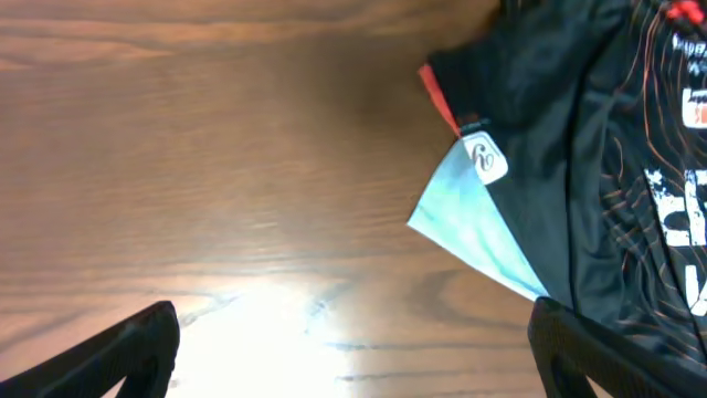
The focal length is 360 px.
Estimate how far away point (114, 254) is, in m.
0.26
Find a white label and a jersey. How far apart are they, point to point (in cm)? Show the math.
White label: at (487, 156), depth ~ 25.1 cm
Jersey: at (572, 101), depth ~ 25.4 cm
Offset across the image ~ 7.4 cm
Depth offset = 25.4 - 25.1 = 0.3 cm
Straight-line distance = sqrt(offset across the image**2 + depth offset**2) = sqrt(7.4**2 + 0.3**2) = 7.4 cm
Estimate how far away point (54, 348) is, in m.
0.25
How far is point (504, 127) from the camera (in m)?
0.25
